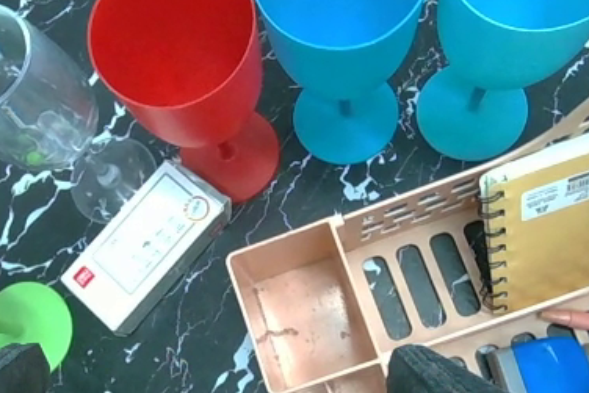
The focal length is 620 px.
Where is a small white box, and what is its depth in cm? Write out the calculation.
Position in the image: (143, 249)
Opposite edges: (91, 310), (203, 182)
Span in the image = sqrt((203 - 91)^2 + (310 - 182)^2) = 170 px
Real span: about 11.5 cm
Distance = focal length * real span / span in the image = 620 * 11.5 / 170 = 41.9 cm
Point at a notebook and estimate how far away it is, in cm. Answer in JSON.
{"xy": [550, 201], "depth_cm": 34.1}
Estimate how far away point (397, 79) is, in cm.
44.2
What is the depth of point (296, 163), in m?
0.444
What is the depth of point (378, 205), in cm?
34.0
